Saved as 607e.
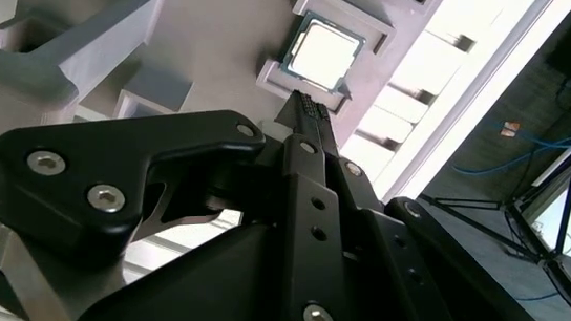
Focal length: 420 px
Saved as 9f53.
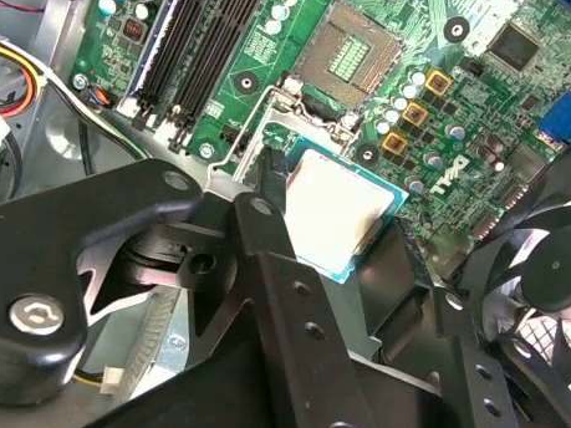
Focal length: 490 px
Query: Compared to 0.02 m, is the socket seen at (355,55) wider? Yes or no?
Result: yes
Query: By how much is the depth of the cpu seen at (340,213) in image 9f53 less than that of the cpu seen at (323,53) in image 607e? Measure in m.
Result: 0.085
